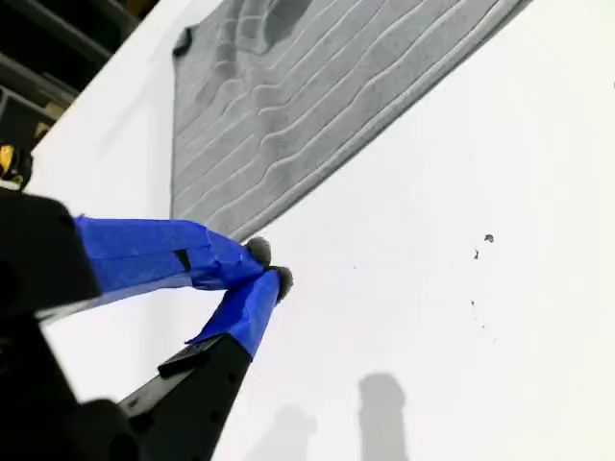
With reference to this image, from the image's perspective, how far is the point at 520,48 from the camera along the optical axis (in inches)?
7.54

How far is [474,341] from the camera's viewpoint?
0.167 meters

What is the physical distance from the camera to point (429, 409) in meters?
0.169

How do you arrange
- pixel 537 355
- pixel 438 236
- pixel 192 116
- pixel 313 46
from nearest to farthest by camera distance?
pixel 537 355 → pixel 438 236 → pixel 313 46 → pixel 192 116

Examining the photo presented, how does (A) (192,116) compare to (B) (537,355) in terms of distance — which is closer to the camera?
(B) (537,355)

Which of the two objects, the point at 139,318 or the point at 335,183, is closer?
the point at 335,183

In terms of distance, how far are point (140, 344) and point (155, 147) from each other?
0.205 m

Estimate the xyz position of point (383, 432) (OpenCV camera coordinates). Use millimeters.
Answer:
(30, 83, 178)

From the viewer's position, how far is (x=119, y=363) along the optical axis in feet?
1.039

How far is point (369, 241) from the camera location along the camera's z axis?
21.4 cm

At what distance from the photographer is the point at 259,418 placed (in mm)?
221

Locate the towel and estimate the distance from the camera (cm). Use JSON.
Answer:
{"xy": [317, 86], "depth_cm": 29.4}

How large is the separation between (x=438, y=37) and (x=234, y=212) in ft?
0.539

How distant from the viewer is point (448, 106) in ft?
0.689

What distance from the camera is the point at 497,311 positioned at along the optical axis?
165 mm

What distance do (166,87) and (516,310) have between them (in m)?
0.421

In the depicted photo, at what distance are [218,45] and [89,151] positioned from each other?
251 mm

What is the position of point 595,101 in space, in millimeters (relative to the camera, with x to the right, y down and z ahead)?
(107, -48, 163)
